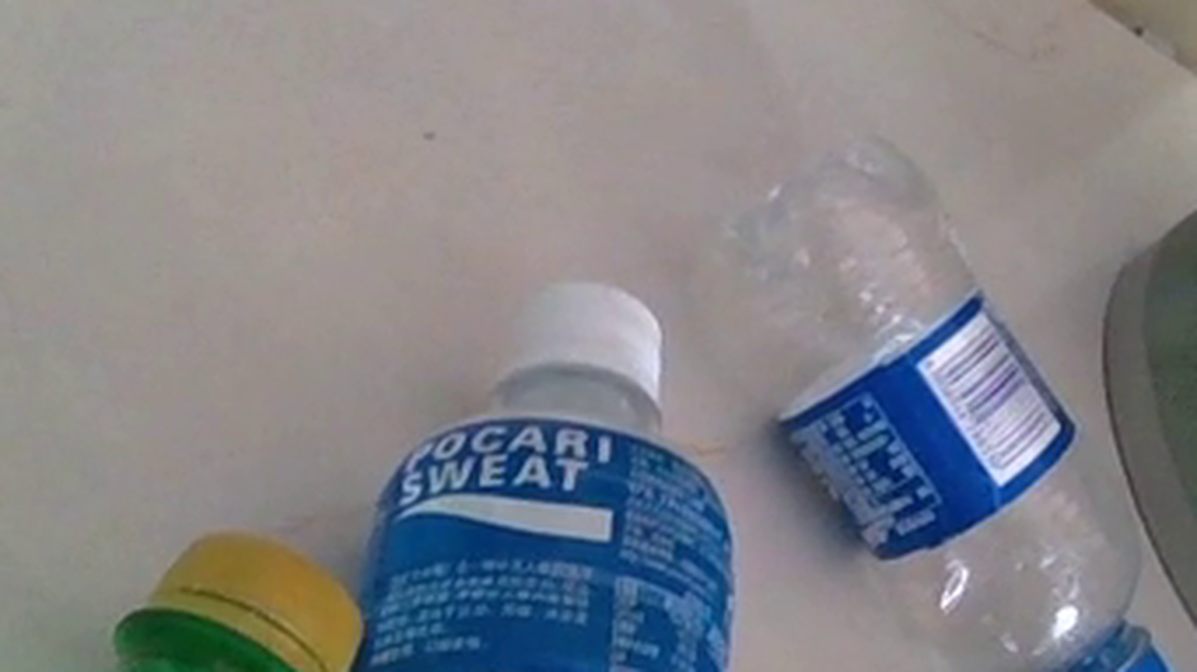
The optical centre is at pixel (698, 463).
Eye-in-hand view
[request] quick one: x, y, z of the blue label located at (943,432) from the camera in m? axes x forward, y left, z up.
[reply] (0.302, -0.054, 0.007)
